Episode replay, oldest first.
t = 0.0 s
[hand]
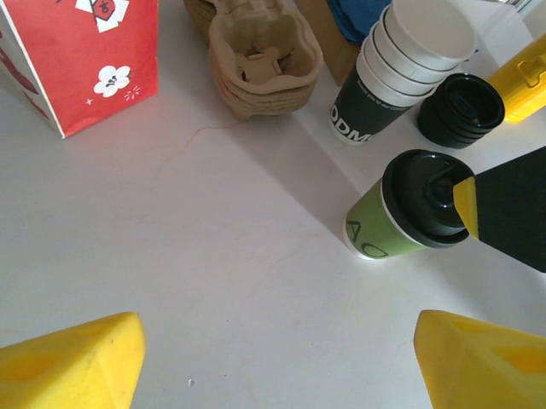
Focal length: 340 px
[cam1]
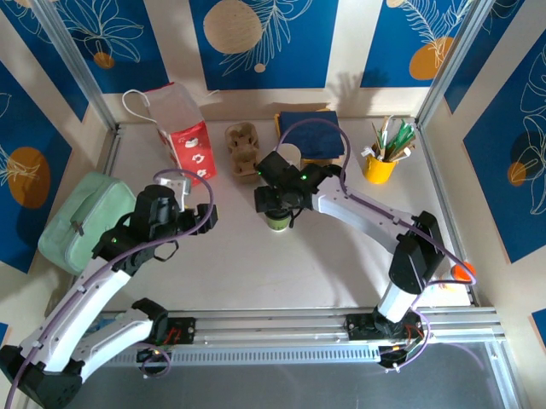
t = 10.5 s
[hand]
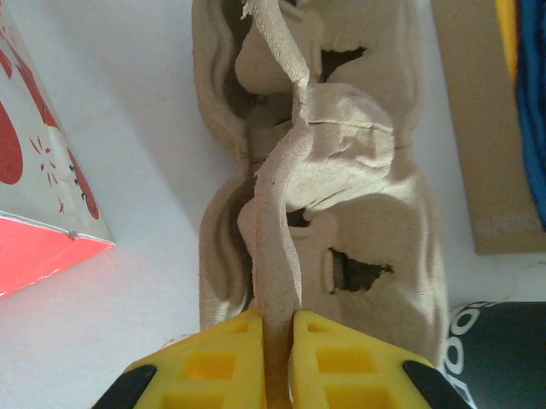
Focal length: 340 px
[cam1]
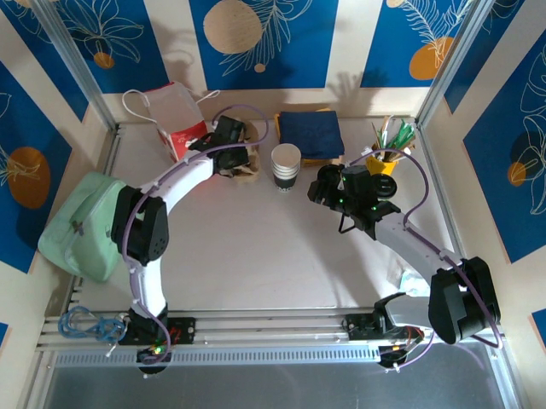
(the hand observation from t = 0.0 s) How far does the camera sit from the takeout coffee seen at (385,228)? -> 28.4 centimetres
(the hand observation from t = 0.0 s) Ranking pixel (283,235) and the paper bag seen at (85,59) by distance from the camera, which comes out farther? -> pixel (283,235)
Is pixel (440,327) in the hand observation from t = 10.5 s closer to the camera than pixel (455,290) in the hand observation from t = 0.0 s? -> yes
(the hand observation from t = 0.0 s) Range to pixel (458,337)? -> 7.3 centimetres
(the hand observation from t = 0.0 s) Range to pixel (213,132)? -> 37.1 centimetres
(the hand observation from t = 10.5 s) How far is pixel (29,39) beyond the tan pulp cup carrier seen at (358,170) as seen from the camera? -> 8.7 centimetres
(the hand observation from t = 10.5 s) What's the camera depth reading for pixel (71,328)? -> 18.3 centimetres
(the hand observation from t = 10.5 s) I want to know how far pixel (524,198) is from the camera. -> 18.9 centimetres
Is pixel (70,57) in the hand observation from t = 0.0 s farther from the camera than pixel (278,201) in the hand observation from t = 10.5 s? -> yes
